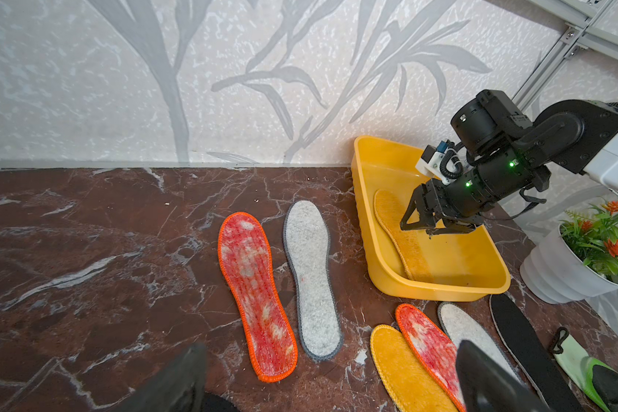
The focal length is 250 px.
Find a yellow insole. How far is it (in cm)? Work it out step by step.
Location: (423, 402)
Edge pixels: (395, 403), (431, 376)
Apparent size = sqrt((431 - 395)**2 + (403 - 376)**2) = 45 px
True size ~ 6.1 cm
Distance from the camera = focal length * true size / apparent size = 250 * 6.1 / 45 = 33.9 cm
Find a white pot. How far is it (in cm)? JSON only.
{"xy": [556, 276], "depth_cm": 46.0}
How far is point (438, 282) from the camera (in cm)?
45.2
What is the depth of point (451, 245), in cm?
52.0
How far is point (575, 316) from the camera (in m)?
0.504
